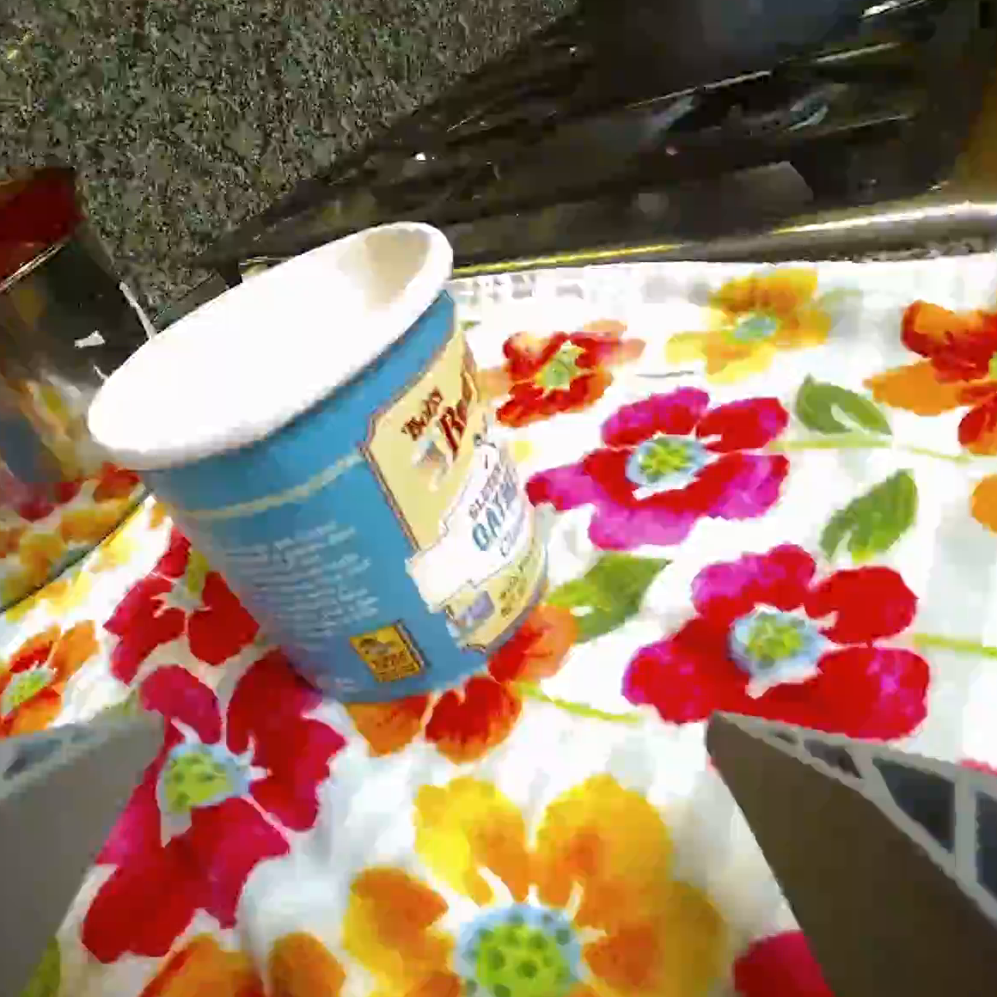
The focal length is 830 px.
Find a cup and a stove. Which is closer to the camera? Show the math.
Cup: at (306, 427), depth ≈ 14.6 cm
Stove: at (886, 137), depth ≈ 27.5 cm
Compare the depths: 14.6 < 27.5
Answer: cup
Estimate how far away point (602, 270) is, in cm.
31.8
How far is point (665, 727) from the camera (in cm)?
15.4
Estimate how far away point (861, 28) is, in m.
0.383
